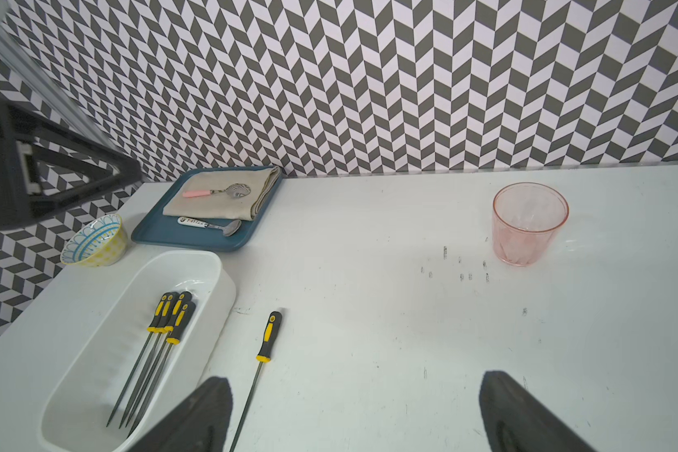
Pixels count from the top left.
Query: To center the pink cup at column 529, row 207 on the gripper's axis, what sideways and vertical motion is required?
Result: right 236 mm; down 47 mm
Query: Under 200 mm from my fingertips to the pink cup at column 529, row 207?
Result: no
